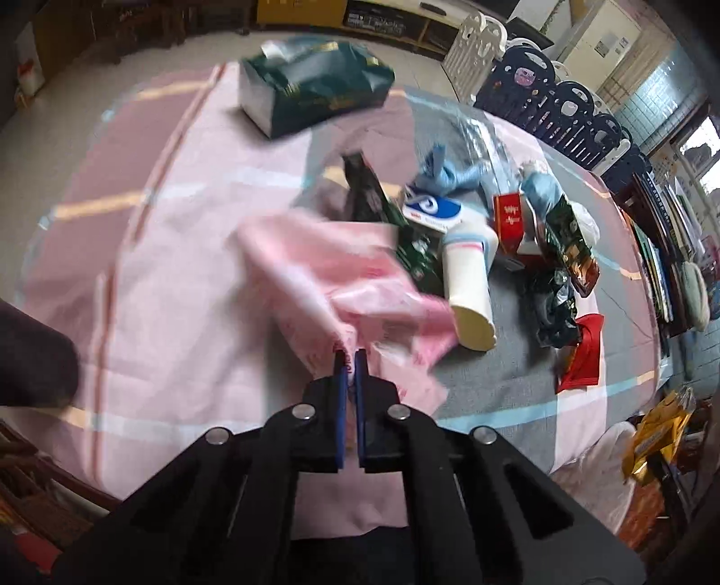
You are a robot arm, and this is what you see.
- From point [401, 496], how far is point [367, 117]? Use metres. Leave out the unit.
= 0.358
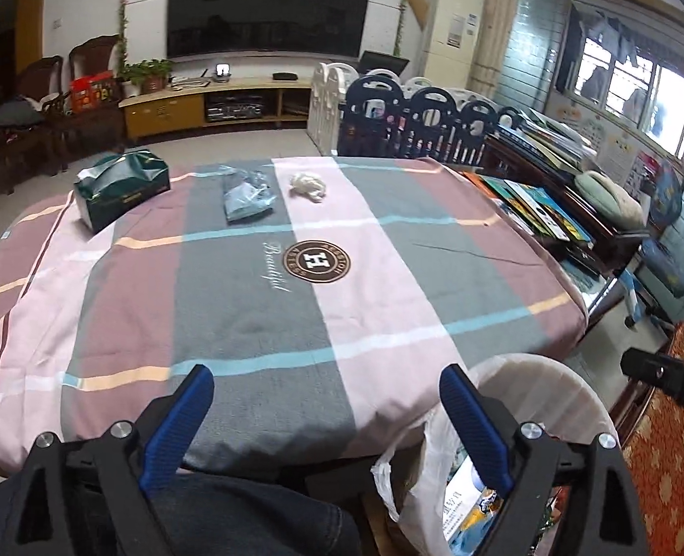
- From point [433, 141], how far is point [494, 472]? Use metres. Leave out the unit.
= 1.949
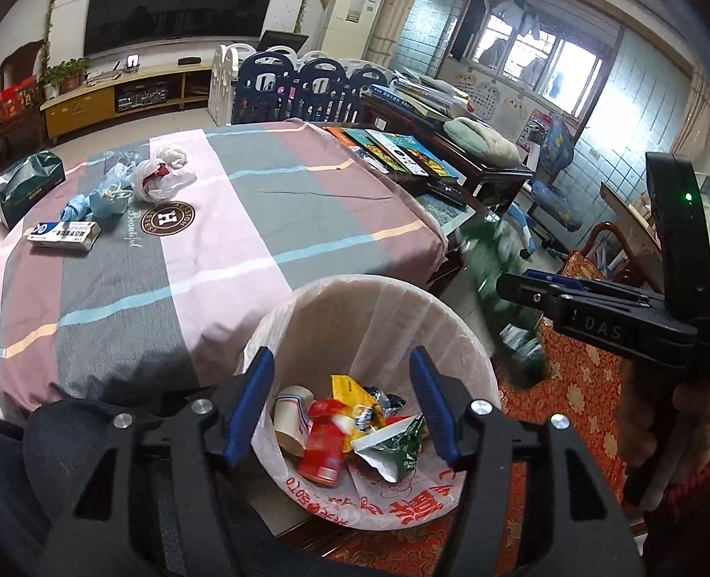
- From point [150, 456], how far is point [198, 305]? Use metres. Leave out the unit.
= 0.227
